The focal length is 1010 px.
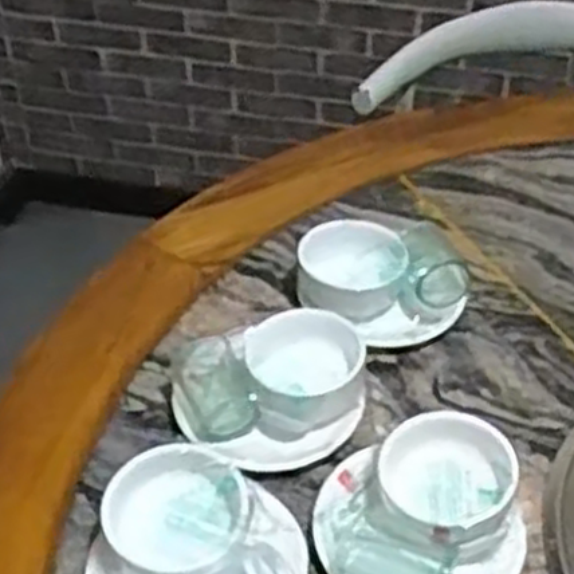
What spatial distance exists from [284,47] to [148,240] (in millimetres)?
934

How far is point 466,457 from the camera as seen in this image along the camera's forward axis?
0.734 m

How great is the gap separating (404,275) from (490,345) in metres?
0.098

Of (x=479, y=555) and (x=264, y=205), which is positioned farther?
(x=264, y=205)

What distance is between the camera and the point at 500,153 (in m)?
1.097

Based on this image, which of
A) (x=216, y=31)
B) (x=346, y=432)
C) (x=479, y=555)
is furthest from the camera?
(x=216, y=31)

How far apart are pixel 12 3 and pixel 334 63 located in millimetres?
587

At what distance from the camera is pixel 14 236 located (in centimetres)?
210.5

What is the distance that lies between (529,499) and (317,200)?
16.04 inches

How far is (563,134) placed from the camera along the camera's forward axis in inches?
44.32

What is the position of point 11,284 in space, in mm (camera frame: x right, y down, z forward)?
(-551, -4, 2071)

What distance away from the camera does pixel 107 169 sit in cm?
207.1

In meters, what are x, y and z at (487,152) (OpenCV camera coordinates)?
(0.219, -0.148, 1.095)

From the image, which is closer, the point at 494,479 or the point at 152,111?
the point at 494,479

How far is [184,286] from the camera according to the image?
961 mm

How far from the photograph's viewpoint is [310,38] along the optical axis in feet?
5.844

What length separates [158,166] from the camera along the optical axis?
2.057 m

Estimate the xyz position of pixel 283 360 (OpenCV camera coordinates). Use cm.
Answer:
(-0.2, 5.9, 82.5)

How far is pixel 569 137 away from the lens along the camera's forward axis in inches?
44.20

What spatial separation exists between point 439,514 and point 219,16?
1.295m

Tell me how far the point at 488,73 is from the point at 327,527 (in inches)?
46.26

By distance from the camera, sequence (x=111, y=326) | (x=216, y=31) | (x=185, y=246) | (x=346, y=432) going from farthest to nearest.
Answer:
(x=216, y=31) > (x=185, y=246) > (x=111, y=326) > (x=346, y=432)
